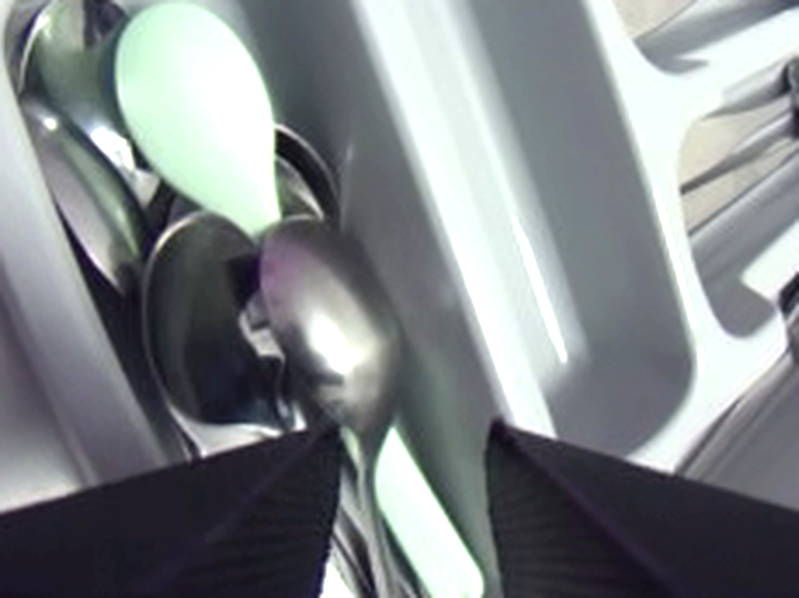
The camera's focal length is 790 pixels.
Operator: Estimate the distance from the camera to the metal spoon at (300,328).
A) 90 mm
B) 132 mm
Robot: B
